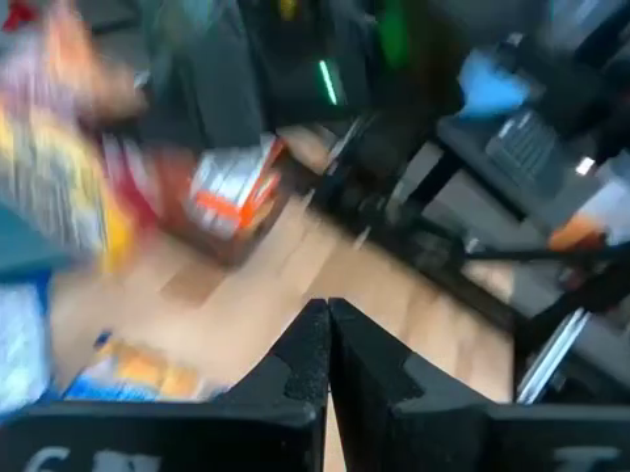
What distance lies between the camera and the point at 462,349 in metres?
0.650

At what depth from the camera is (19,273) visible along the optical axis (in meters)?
0.377

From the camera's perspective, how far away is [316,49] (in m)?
0.226

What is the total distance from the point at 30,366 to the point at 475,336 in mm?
603

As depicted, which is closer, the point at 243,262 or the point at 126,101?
the point at 126,101

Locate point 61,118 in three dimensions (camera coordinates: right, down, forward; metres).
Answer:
(-0.148, -0.069, 0.237)

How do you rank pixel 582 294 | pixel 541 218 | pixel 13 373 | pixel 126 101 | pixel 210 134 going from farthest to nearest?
pixel 541 218 → pixel 582 294 → pixel 13 373 → pixel 126 101 → pixel 210 134

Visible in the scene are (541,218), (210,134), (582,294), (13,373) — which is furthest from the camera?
(541,218)

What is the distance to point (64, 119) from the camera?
0.777 ft

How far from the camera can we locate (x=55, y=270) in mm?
415

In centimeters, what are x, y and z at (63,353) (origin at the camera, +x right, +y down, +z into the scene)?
(-23.6, 11.0, 37.8)

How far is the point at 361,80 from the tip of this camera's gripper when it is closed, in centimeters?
16.3

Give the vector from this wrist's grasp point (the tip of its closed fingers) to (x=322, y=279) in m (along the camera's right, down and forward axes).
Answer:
(0.007, 0.042, 0.498)

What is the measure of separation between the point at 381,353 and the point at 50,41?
283mm

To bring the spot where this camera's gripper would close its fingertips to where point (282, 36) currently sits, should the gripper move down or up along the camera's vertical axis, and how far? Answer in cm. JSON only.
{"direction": "up", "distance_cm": 12.6}

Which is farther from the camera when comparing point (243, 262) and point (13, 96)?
point (243, 262)

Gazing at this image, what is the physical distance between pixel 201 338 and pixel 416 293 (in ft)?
1.206

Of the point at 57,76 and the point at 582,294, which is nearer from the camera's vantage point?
the point at 57,76

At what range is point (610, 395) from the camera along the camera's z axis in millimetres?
715

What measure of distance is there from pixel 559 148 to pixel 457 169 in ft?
1.401

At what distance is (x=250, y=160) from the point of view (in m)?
0.506

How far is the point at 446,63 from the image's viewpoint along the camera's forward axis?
191mm

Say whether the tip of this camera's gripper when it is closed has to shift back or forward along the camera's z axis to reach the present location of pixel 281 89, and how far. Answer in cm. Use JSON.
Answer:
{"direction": "forward", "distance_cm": 12.2}

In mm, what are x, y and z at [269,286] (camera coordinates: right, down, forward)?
(-60, 66, 553)

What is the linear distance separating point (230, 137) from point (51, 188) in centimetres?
13.5

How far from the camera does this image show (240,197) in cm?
47.3

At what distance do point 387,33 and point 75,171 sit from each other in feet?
0.611
